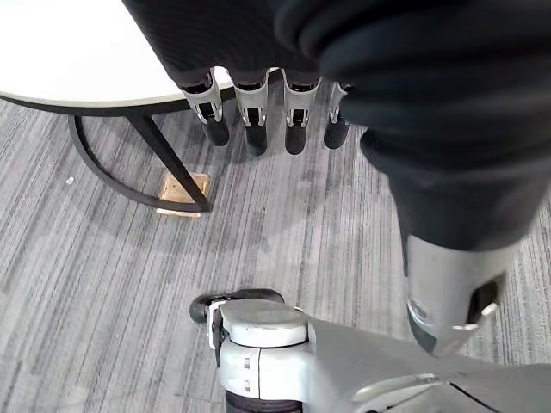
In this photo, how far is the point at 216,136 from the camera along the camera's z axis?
171 millimetres

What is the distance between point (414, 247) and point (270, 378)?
222 mm

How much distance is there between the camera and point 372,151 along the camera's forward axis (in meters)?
0.071

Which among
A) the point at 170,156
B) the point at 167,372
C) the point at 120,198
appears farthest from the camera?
the point at 120,198

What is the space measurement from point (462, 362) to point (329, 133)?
208mm

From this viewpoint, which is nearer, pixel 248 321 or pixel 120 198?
pixel 248 321

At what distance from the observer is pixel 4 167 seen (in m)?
0.719

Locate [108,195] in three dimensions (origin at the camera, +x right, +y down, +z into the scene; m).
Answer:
(-0.462, -0.049, 0.690)

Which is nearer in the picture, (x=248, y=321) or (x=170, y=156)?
(x=248, y=321)

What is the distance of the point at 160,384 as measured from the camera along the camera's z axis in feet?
1.814

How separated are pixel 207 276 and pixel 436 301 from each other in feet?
1.962

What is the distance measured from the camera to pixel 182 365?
1.850 feet

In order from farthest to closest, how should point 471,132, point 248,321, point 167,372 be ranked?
point 167,372
point 248,321
point 471,132

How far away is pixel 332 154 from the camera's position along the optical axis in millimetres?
733

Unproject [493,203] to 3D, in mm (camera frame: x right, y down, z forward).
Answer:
(49, -3, 61)

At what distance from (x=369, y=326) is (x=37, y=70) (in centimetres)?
71.2

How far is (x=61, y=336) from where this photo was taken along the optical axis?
579 mm

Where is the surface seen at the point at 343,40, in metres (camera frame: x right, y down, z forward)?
(0.013, -0.038, 0.057)

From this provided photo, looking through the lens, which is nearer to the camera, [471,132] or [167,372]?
[471,132]

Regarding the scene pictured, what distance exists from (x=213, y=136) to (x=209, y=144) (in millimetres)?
613

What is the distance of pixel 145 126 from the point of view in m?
0.362

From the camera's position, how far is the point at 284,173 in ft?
2.343

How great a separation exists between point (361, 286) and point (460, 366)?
42.4cm
